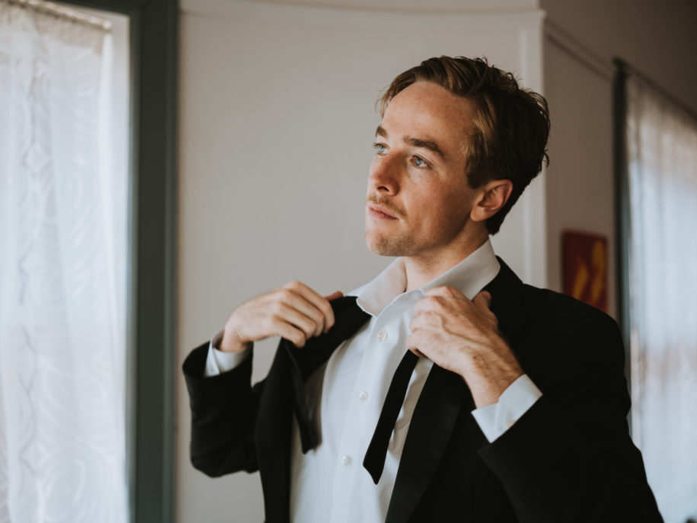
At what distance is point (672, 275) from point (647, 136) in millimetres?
827

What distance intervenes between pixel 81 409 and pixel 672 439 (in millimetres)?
3032

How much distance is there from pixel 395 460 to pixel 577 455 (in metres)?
0.34

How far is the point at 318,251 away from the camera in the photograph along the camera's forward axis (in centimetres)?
212

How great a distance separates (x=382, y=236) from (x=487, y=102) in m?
0.35

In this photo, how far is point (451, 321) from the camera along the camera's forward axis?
0.98 metres

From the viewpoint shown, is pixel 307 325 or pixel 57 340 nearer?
pixel 307 325

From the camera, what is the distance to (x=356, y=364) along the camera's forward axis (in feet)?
4.00

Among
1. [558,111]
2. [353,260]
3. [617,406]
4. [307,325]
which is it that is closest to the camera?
[617,406]

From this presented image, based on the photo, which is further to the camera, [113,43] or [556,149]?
[556,149]

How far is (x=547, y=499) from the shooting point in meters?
0.82

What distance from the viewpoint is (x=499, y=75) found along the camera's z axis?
1.24 m

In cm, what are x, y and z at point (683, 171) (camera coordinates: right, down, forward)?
(207, -55, 365)

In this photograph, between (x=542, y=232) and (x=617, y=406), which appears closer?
(x=617, y=406)

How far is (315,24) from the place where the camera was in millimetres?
2125

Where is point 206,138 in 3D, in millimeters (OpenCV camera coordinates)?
(-482, -417, 2015)

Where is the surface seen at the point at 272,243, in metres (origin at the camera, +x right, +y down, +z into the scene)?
(-0.27, -0.06, 2.08)

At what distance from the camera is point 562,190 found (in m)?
2.56

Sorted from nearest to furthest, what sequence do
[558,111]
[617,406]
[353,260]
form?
[617,406]
[353,260]
[558,111]

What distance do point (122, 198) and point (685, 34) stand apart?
3.72 meters

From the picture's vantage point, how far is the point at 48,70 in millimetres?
1733

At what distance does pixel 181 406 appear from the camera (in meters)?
1.94

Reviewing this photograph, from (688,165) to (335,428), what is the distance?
347cm
